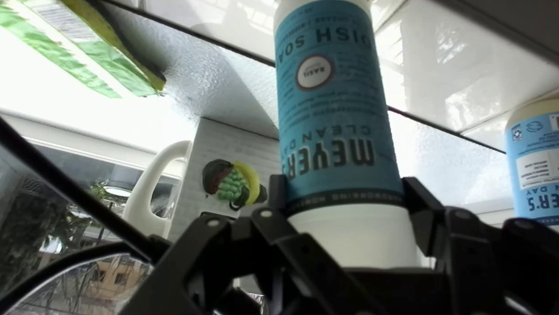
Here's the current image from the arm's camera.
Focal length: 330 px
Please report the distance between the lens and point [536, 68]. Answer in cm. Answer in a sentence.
Point [536, 68] sits about 23.9 centimeters away.
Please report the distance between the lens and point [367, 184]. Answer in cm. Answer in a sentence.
Point [367, 184] sits about 14.2 centimeters away.
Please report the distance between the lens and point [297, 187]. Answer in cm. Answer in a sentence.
Point [297, 187] sits about 15.0 centimeters away.
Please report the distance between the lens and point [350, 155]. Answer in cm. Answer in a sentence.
Point [350, 155] sits about 14.7 centimeters away.
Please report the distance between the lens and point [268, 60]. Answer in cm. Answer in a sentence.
Point [268, 60] sits about 27.3 centimeters away.
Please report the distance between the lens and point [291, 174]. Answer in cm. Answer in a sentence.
Point [291, 174] sits about 15.5 centimeters away.
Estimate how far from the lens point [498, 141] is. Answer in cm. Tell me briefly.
Roughly 33.7 centimeters from the viewpoint.
